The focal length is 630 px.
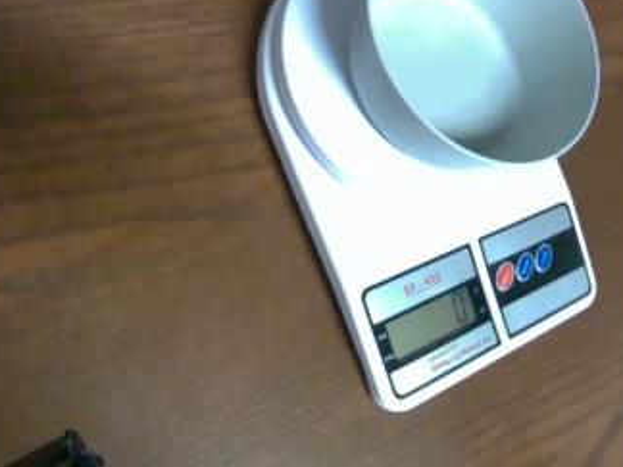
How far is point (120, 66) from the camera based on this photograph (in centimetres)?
29.3

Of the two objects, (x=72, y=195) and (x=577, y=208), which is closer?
(x=72, y=195)

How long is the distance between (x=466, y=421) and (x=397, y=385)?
55 millimetres

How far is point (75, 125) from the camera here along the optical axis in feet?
0.921

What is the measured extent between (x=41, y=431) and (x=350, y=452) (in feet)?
0.433

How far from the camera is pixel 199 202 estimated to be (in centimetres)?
29.2

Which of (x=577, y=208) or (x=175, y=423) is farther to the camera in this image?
(x=577, y=208)

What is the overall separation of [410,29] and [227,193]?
0.118 m

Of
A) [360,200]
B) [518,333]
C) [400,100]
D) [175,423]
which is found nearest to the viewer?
[400,100]

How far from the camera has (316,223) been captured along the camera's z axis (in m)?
0.288

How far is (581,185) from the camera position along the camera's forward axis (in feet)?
1.238

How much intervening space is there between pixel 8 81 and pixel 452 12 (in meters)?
0.205

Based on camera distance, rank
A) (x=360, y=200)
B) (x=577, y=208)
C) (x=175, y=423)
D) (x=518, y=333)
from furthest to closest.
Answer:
1. (x=577, y=208)
2. (x=518, y=333)
3. (x=360, y=200)
4. (x=175, y=423)

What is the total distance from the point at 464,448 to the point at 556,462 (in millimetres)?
62

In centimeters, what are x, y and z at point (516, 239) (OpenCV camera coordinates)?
(10.9, 0.3, 32.4)

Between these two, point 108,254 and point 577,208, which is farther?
point 577,208

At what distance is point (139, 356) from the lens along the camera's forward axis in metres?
0.269

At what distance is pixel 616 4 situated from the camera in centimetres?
42.4

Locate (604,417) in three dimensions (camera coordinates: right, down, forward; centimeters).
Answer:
(17.2, 10.8, 34.6)

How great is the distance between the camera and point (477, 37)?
31.5cm

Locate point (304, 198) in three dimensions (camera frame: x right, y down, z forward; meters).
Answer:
(-0.002, -0.016, 0.290)

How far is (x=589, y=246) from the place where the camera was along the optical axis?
369 millimetres

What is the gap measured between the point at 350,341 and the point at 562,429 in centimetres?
13.8
